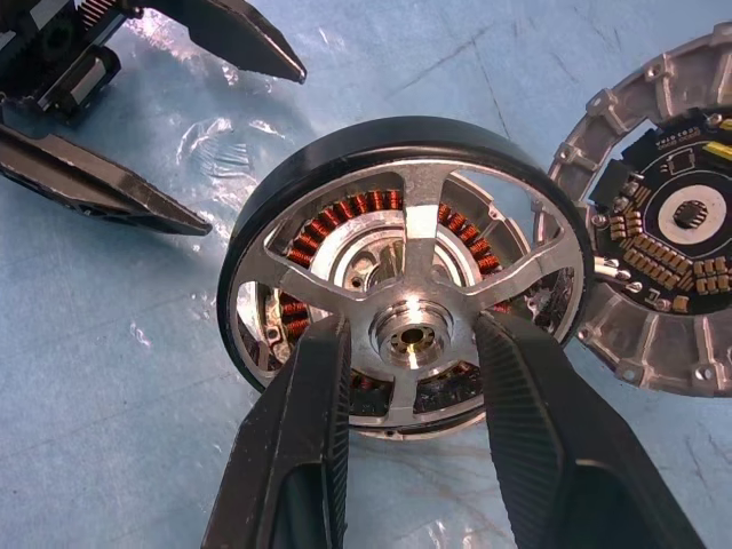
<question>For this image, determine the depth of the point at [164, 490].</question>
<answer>0.151 meters</answer>
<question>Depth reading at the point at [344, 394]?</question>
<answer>0.074 meters</answer>
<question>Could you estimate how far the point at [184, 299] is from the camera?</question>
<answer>0.170 meters</answer>
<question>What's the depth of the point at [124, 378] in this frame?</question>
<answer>0.160 meters</answer>
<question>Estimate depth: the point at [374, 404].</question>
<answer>0.118 meters</answer>
